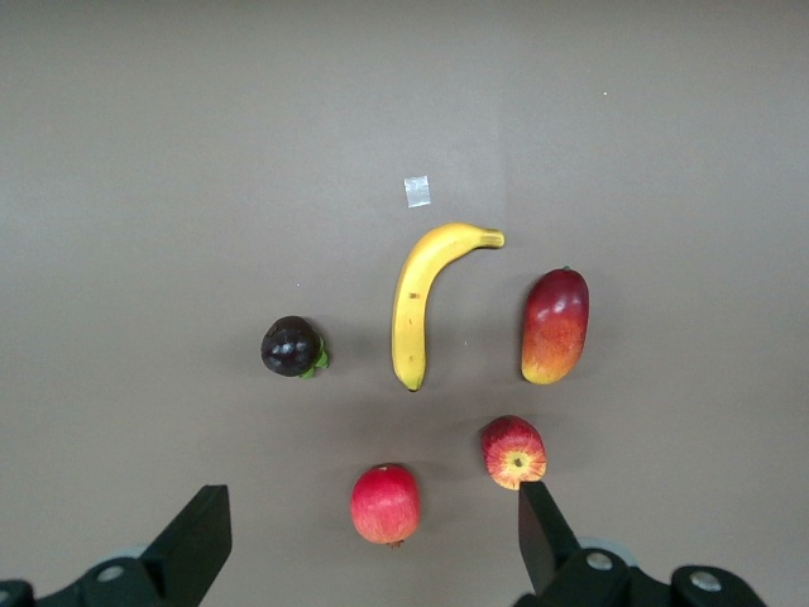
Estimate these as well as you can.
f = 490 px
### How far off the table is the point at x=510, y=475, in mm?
~60 mm

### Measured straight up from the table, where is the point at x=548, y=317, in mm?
~50 mm

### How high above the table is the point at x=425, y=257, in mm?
~33 mm

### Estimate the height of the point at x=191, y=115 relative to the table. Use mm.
~0 mm

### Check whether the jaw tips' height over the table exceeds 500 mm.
nope

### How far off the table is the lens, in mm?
~528 mm

